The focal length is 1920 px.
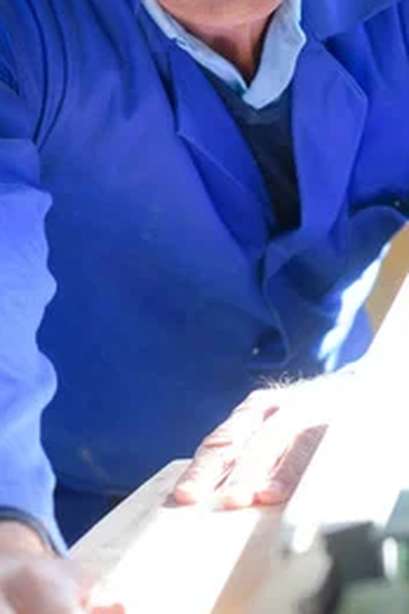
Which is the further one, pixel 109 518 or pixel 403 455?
pixel 109 518

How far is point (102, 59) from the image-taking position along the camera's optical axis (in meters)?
1.70

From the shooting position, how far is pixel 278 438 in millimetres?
1437

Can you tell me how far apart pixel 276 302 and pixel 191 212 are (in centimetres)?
14

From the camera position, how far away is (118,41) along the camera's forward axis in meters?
1.71

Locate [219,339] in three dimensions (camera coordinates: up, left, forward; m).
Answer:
(-0.03, -0.01, 1.86)

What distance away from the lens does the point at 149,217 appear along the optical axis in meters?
1.77

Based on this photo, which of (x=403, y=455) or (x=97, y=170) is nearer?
(x=403, y=455)

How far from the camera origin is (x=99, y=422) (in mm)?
1871

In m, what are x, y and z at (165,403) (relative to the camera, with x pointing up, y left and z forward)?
(-0.09, 0.04, 1.87)

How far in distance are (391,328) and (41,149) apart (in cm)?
50

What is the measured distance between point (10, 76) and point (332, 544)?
91cm

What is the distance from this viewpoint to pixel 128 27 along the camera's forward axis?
1.71 m

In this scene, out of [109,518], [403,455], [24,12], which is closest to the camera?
[403,455]

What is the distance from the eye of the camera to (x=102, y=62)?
170 cm

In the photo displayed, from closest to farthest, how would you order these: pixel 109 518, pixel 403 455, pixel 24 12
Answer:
pixel 403 455 < pixel 109 518 < pixel 24 12

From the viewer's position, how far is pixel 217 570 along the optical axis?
1.27 m

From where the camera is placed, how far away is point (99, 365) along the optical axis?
73.0 inches

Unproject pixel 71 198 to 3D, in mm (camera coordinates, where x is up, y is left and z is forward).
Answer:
(99, 122, 1764)

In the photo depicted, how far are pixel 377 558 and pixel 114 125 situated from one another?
99 centimetres

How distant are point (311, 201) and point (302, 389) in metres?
0.29

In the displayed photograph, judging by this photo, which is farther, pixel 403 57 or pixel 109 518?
pixel 403 57

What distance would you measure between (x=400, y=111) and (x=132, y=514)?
59 cm
